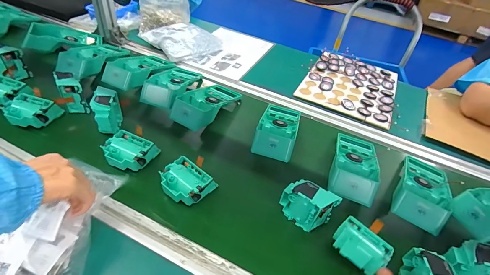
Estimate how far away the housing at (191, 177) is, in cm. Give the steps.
Endpoints: (168, 164), (198, 202)
Physical size ≈ 8.3 cm
Apparent size = sqrt((198 - 168)^2 + (202 - 164)^2) = 48 px
Focal length ≈ 280 px
Distance = focal length * physical size / apparent size = 280 * 8.3 / 48 = 48.4 cm
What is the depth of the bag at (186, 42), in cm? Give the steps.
Endpoints: (138, 34), (223, 46)
Physical size ≈ 25.9 cm
Apparent size = sqrt((223 - 138)^2 + (46 - 34)^2) = 86 px
Distance = focal length * physical size / apparent size = 280 * 25.9 / 86 = 84.3 cm
